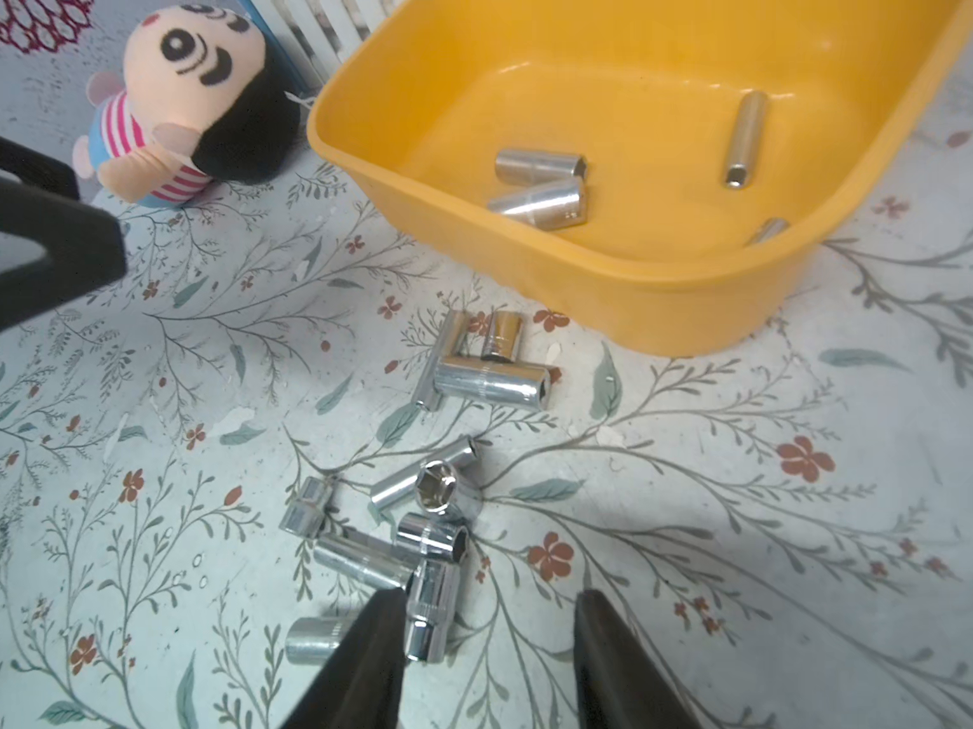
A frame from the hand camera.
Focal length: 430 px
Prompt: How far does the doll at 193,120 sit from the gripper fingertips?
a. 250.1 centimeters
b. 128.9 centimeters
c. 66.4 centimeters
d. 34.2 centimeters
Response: d. 34.2 centimeters

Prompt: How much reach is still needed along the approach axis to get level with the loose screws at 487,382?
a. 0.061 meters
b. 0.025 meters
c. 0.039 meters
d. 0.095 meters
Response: d. 0.095 meters

